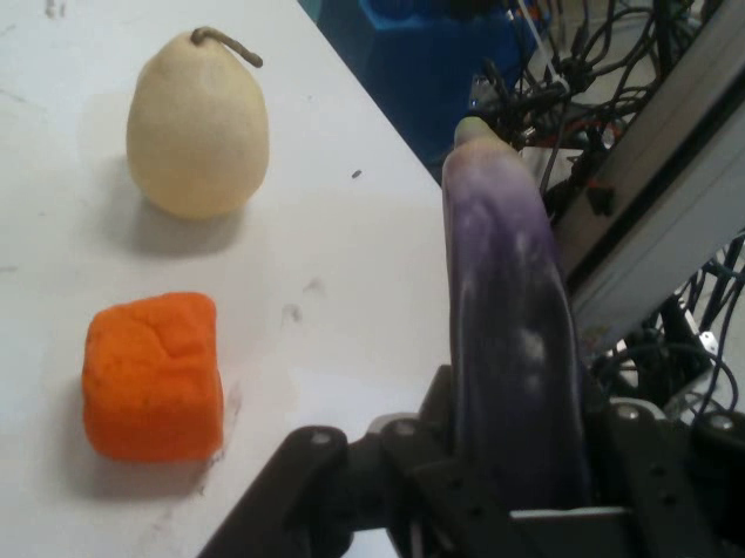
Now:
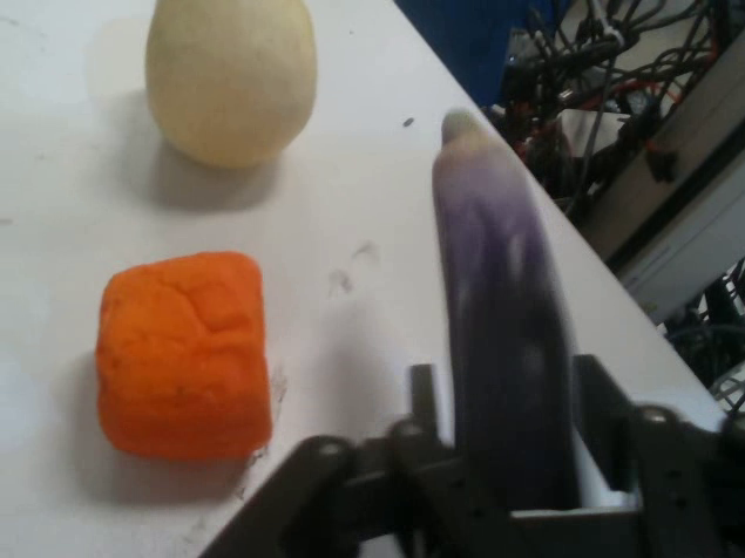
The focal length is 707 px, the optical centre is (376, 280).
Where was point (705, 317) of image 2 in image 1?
[661, 333]
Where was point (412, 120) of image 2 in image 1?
[360, 172]
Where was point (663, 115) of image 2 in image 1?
[606, 152]
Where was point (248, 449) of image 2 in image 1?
[205, 453]
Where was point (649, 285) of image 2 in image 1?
[600, 308]
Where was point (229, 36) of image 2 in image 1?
[192, 117]
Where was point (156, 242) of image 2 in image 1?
[135, 283]
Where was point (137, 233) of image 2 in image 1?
[119, 276]
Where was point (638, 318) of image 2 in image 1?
hidden
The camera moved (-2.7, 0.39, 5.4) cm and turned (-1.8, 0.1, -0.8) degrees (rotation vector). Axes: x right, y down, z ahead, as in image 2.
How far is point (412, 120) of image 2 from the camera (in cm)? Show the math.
Match in image 1: (360, 172)
Lens distortion: small
Corrected for the turn = (360, 172) rotated by (1.8, -0.1, 0.8) degrees = (360, 149)
Disparity in x = 360 − 412 = -52 px
Pixels from centre = 360 − 376 = -16 px
Depth = (focal length × move right − pixels from centre × move ahead) ÷ disparity = (707 × (-2.7) − (-16) × 5.4) ÷ (-52) = (-1908.9 − (-86.4)) ÷ (-52) = -1822.5 ÷ (-52) = 35.0 cm
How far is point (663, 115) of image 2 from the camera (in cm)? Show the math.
Match in image 1: (606, 152)
Lens distortion: small
Corrected for the turn = (606, 152) rotated by (1.8, -0.1, 0.8) degrees = (608, 132)
Disparity in x = 608 − 663 = -55 px
Pixels from centre = 608 − 376 = 232 px
Depth = (focal length × move right − pixels from centre × move ahead) ÷ disparity = (707 × (-2.7) − 232 × 5.4) ÷ (-55) = (-1908.9 − 1252.8) ÷ (-55) = -3161.7 ÷ (-55) = 57.5 cm
